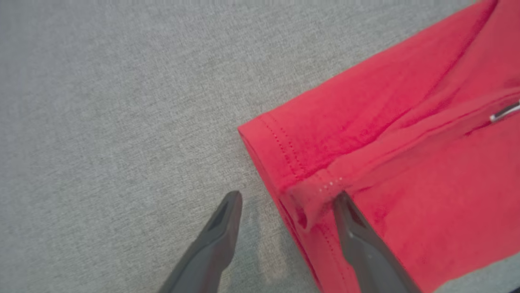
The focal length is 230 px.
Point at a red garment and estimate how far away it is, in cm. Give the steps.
Location: (465, 177)
Endpoints: (402, 42), (513, 254)
Size in pixels = √((513 − 402)² + (254 − 42)²) = 239 px
True size ≈ 13.4 cm
Distance from the camera = focal length × true size / size in pixels = 230 × 13.4 / 239 = 12.9 cm
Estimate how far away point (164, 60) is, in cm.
14.1
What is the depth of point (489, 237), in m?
0.123
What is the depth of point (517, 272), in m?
0.138
